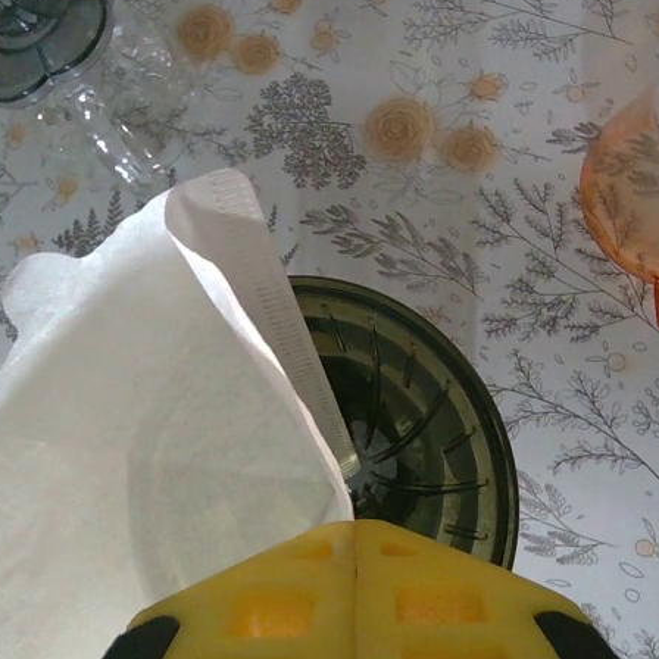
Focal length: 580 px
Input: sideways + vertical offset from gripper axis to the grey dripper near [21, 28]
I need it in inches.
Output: Move the gripper 5.6 inches left and 3.4 inches up.
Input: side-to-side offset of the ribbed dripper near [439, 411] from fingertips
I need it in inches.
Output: 0.9 inches right, roughly.
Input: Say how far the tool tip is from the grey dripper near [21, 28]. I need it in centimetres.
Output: Around 27.2 centimetres, I'd say.
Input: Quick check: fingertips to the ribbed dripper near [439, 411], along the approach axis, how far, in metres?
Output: 0.051 metres.
